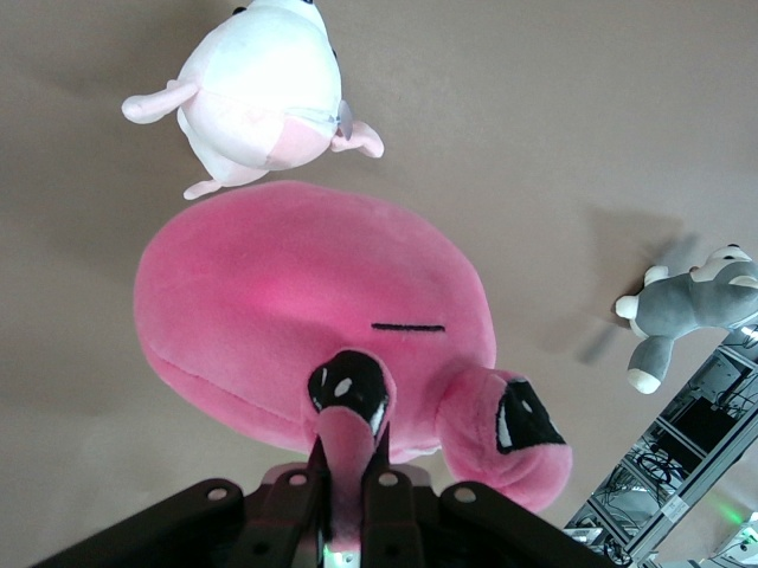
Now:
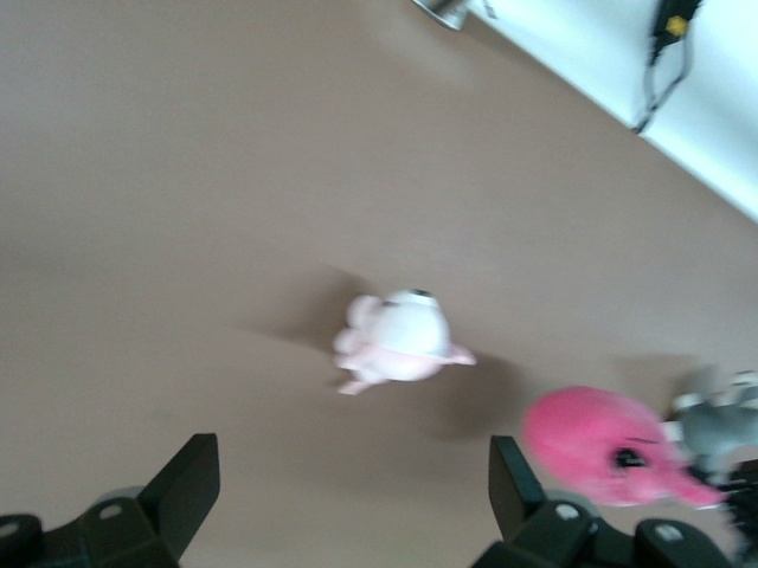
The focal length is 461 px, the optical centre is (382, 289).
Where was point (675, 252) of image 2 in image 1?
[706, 67]
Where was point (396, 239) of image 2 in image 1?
out of view
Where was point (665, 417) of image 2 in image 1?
[626, 289]
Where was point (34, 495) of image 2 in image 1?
out of view
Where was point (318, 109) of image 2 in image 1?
out of view
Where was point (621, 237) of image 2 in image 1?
[644, 23]
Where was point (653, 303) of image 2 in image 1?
[656, 139]
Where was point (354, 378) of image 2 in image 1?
[207, 178]
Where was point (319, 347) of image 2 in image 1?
hidden
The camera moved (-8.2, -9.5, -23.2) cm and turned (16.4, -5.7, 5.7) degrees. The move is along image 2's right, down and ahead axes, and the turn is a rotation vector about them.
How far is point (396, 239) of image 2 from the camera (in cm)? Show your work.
In image 1: out of view, so can't triangulate
Estimated depth ~ 66.9 cm
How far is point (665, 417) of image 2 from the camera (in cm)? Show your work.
In image 1: (626, 289)
Lens distortion: small
Without the rotation = (626, 289) rotated by (-16.4, 5.7, -5.7) degrees = (704, 399)
Disparity in x = 704 - 665 = 39 px
Pixels from centre = 704 - 382 = 322 px
Depth = (focal length * move right - pixels from centre * move ahead) / disparity = (461 * (-8.2) - 322 * (-23.2)) / 39 = (-3780.2 - (-7470.4)) / 39 = 3690.2 / 39 = 94.6 cm
